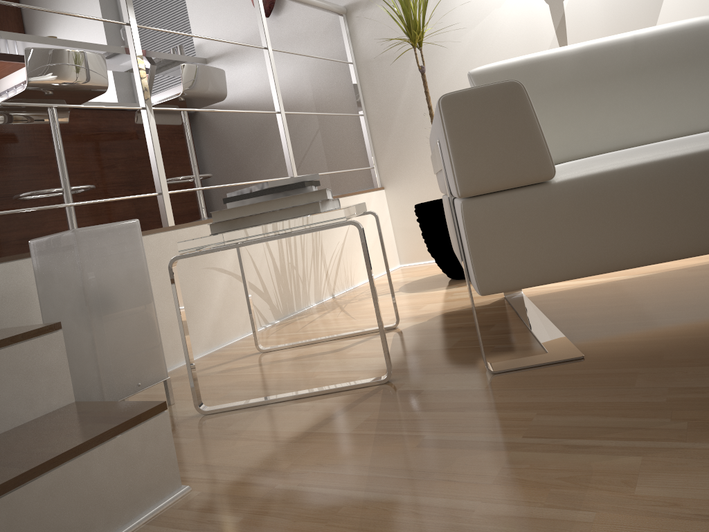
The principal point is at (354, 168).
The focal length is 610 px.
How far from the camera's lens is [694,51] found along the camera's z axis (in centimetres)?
172

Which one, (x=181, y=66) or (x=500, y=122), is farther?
(x=181, y=66)

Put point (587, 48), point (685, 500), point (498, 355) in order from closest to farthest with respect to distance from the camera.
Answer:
point (685, 500) < point (498, 355) < point (587, 48)

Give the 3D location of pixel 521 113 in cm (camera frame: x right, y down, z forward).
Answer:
(31, -10, 113)

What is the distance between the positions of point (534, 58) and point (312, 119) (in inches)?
76.8

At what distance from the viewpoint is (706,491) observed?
0.70m

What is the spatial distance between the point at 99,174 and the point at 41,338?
2401mm

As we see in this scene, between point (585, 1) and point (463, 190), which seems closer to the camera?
point (463, 190)

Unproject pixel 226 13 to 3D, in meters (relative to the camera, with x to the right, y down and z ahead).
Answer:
(-0.82, -0.99, 3.88)

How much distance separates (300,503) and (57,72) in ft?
7.37

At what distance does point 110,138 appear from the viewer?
3.44m

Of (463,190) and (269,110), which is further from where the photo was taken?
(269,110)

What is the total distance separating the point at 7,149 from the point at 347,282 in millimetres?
1760

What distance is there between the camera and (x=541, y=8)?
289 centimetres

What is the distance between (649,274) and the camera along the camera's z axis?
189 centimetres

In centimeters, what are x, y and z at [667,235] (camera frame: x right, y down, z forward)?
(57, 12, 109)

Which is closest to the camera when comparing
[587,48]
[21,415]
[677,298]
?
[21,415]

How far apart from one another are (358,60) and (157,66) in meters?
1.32

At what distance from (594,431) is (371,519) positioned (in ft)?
1.19

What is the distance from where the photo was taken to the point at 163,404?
999 millimetres

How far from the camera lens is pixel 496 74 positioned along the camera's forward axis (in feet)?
5.91

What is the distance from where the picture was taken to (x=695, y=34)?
1738 mm

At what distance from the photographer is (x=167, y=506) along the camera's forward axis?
955 mm
